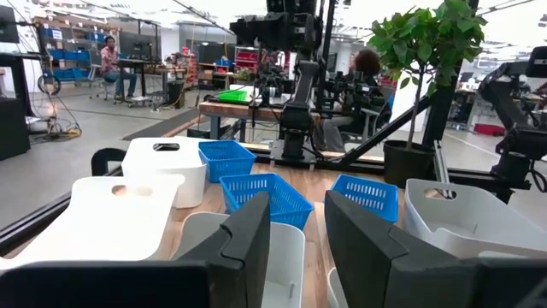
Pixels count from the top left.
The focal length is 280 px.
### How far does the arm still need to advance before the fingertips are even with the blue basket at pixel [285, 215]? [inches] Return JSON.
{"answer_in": 9.9}

